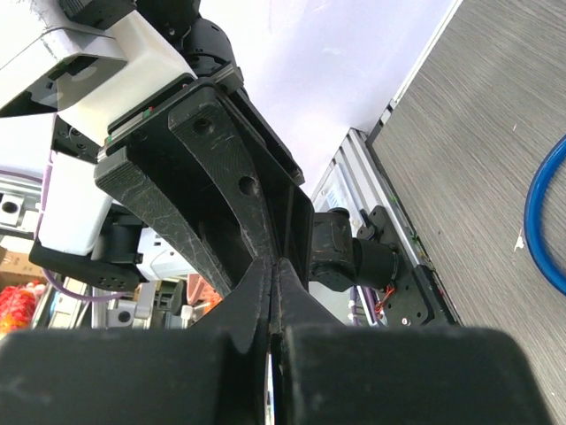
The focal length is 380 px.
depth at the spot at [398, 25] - 61.9 centimeters.
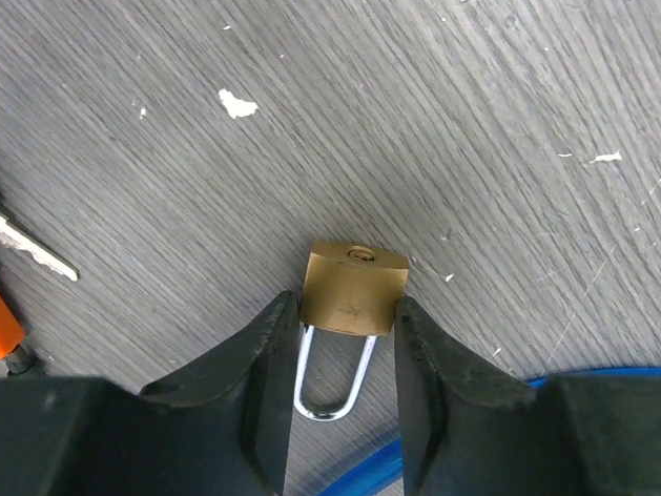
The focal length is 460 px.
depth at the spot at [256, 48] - 12.2 centimeters.
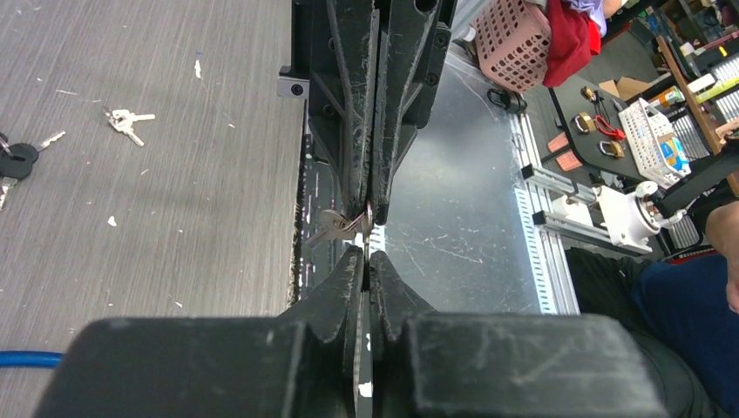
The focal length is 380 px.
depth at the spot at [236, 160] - 47.5 centimeters.
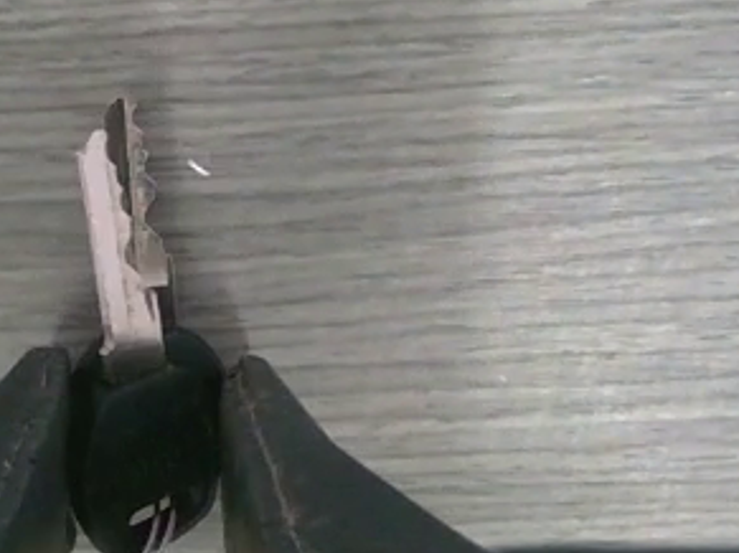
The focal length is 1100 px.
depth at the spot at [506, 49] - 14.6 centimeters.
